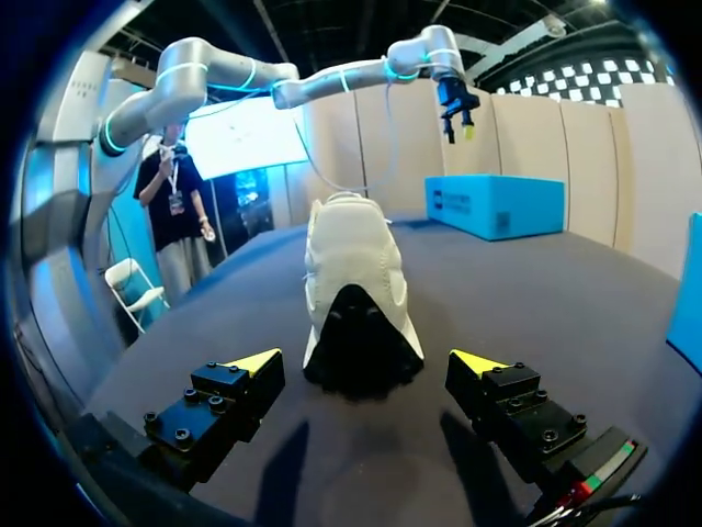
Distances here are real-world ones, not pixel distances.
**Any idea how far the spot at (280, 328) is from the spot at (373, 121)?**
195.0 centimetres.

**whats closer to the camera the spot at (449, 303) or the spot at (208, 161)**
The spot at (449, 303).

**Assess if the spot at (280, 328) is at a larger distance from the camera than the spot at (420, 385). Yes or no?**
Yes.

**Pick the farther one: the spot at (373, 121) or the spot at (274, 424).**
The spot at (373, 121).

